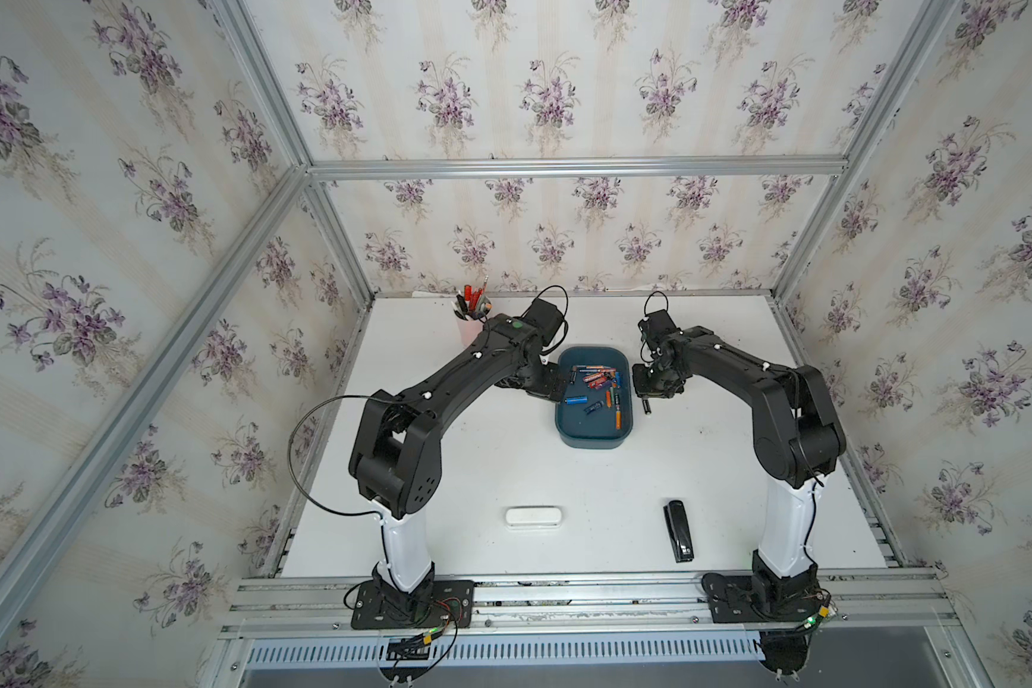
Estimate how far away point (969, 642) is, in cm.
71.9
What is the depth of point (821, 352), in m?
1.120
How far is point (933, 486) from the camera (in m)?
0.798
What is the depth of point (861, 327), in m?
0.984
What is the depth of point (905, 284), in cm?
86.4
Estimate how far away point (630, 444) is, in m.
0.937
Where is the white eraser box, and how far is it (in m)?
(526, 517), 0.809 m
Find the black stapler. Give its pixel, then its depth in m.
(677, 524), 0.807 m
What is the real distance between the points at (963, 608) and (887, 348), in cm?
46.7
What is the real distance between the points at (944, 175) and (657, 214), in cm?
54.4
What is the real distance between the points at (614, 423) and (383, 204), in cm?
75.2
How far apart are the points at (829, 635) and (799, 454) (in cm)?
42.5
